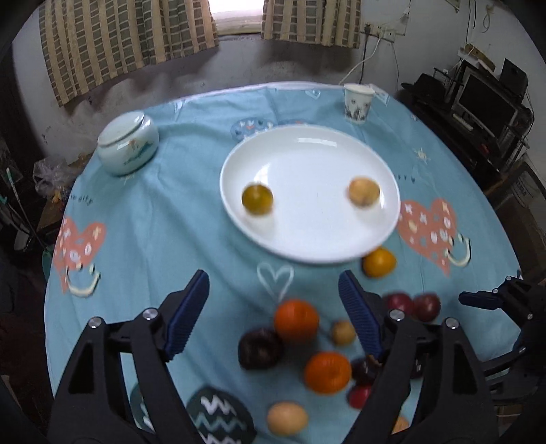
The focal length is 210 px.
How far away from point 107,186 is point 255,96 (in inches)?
15.91

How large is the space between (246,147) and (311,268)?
206mm

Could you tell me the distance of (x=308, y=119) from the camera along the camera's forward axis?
16.25 inches

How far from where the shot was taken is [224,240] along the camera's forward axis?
0.829ft

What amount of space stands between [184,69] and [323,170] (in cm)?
89.7

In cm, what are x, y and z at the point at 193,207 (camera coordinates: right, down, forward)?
(-11.1, -1.3, 28.0)

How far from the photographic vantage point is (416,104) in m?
0.897

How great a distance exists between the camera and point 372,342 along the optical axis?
2.62 inches

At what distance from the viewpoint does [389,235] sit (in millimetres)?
257

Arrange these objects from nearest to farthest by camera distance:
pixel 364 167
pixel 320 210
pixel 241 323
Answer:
pixel 241 323, pixel 320 210, pixel 364 167

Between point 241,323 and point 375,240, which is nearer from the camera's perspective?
point 241,323

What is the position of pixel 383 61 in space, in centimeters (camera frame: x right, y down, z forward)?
(62.9, -88.6, 82.6)

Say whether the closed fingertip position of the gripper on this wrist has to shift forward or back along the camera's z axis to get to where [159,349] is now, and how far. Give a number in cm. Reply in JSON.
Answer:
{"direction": "back", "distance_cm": 7.5}

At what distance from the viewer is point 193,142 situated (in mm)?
368

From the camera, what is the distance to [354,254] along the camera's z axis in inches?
8.22

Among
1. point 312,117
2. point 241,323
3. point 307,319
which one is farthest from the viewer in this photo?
point 312,117

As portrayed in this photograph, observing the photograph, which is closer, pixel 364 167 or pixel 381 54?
pixel 364 167

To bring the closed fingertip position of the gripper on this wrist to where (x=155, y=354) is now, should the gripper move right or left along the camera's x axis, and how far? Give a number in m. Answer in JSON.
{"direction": "left", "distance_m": 0.039}

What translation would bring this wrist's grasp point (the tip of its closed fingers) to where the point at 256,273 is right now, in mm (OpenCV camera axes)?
(-18, 29, 99)

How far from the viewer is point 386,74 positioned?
2.944 feet

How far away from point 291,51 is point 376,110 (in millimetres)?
631

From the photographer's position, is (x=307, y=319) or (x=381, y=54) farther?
(x=381, y=54)

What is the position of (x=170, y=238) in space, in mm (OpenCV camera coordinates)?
(-135, 29, 251)

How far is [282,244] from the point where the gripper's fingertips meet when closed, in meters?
0.111

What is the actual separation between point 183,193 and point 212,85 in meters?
0.844

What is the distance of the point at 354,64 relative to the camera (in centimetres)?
85.9

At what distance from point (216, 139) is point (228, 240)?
0.217 meters
